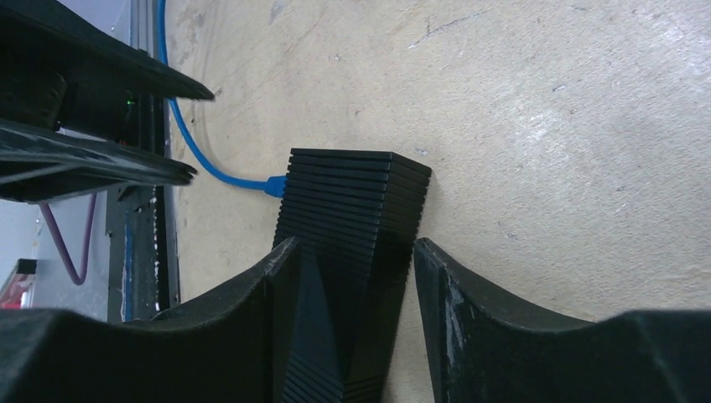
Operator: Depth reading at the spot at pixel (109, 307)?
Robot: 37.8 cm
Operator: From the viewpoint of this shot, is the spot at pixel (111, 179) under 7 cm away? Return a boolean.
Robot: false
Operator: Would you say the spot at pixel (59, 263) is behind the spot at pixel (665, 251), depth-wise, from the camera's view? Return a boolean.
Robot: true
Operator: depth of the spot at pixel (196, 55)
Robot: 36.5 cm
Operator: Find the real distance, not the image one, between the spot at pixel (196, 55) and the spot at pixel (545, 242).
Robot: 37.1 cm
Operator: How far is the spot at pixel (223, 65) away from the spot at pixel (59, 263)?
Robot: 48.8 cm
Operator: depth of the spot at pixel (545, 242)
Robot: 12.3 cm
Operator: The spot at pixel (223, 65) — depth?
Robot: 31.8 cm
